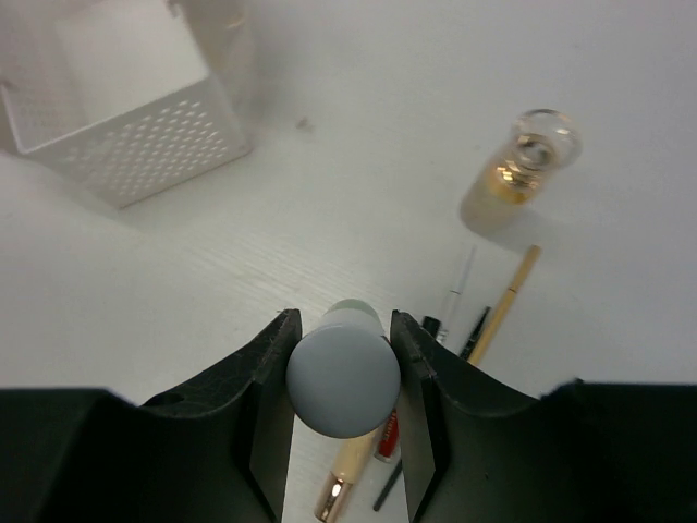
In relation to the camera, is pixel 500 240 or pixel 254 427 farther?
pixel 500 240

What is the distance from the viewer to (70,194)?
335 millimetres

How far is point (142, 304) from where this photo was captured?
31.6 centimetres

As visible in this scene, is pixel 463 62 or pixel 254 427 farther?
pixel 463 62

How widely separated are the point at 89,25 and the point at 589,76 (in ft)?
1.378

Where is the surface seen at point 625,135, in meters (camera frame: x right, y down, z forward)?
(0.221, -0.098, 0.333)

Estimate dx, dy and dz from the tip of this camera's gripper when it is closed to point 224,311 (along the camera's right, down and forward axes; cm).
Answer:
(-8.7, 1.6, 16.4)

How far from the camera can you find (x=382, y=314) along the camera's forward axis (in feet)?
1.015

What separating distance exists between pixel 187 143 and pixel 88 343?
16.3 cm

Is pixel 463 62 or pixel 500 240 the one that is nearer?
pixel 500 240

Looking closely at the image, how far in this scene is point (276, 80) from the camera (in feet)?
1.149

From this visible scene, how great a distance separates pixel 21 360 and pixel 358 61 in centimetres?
34.5

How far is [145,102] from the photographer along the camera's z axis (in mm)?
241

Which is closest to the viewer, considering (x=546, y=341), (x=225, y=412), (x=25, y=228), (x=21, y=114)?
(x=225, y=412)

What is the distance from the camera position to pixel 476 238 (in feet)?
1.048

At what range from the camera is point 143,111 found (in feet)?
0.809

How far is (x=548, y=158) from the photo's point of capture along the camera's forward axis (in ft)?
0.755

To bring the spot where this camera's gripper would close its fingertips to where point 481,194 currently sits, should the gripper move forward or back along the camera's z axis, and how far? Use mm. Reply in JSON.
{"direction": "forward", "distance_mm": 138}

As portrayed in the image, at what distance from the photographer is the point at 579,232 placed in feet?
1.043

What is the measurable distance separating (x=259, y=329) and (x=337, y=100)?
0.190m

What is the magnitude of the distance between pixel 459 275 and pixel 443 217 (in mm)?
45

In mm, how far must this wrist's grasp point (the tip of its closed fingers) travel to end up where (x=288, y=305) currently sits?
169

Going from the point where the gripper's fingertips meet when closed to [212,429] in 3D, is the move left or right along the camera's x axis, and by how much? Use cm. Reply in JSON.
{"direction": "left", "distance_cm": 1.7}

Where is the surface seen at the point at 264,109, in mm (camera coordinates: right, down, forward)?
(-65, -121, 345)

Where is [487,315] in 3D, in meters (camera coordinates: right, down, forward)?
(0.103, 0.040, 0.307)

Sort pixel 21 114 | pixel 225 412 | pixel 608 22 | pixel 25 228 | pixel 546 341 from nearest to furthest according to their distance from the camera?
pixel 225 412 < pixel 21 114 < pixel 546 341 < pixel 25 228 < pixel 608 22
